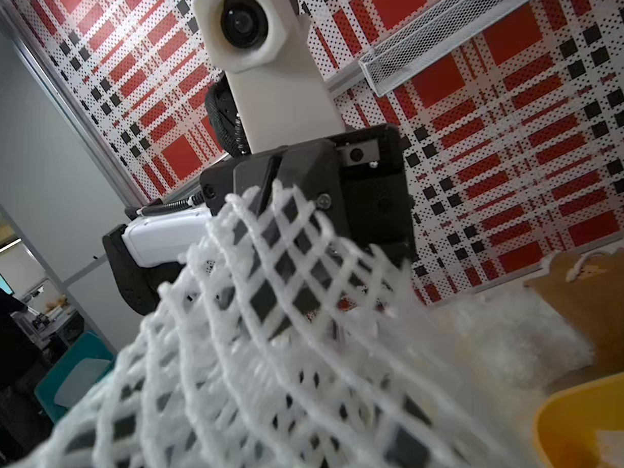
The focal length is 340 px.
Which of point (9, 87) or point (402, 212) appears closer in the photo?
point (402, 212)

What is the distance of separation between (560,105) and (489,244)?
24.3 cm

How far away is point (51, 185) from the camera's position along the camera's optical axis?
745 mm

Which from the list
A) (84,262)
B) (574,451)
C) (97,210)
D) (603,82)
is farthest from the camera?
(84,262)

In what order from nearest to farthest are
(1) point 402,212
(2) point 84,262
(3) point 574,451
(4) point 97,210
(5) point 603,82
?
(1) point 402,212
(3) point 574,451
(5) point 603,82
(4) point 97,210
(2) point 84,262

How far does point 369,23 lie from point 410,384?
0.612 metres

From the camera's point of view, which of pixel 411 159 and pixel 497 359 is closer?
pixel 497 359

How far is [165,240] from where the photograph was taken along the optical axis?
13.85 inches

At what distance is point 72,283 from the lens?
2.843 ft

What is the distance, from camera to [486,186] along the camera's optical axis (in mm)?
684

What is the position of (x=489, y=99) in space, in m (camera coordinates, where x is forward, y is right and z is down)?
(0.625, 0.286, -0.210)

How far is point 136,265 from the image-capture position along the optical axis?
1.255ft

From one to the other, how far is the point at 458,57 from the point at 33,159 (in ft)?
3.039

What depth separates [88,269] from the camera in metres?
0.841

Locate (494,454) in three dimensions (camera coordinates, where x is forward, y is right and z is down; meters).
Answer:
(0.072, 0.032, 0.037)

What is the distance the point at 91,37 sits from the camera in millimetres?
591

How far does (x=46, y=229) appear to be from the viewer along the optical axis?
2.626 feet

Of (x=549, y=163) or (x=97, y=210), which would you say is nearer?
(x=549, y=163)

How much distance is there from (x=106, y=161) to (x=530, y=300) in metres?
0.786

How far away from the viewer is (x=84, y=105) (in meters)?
0.646

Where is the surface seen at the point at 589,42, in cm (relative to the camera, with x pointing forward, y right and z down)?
(59.3, 41.0, -27.4)

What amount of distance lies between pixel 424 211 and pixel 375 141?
1.858 feet

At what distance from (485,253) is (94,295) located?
95.2 centimetres
